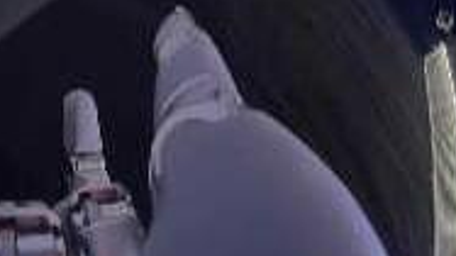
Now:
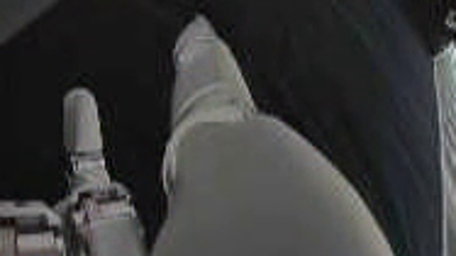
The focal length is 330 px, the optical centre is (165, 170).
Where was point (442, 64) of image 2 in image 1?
[433, 63]
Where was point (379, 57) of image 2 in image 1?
[368, 57]
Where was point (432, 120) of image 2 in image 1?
[423, 119]
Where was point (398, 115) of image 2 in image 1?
[388, 115]
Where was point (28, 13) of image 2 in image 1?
[13, 18]
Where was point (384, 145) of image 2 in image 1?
[374, 144]
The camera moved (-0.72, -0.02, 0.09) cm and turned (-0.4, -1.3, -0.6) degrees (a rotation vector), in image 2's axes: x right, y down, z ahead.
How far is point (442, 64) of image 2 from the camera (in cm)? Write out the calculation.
Match in image 1: (433, 63)
Lens distortion: too large to triangulate
Depth by eye ≈ 219.2 cm
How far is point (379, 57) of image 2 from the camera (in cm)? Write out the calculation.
Match in image 1: (368, 57)
Lens distortion: too large to triangulate
Depth by eye ≈ 151.6 cm
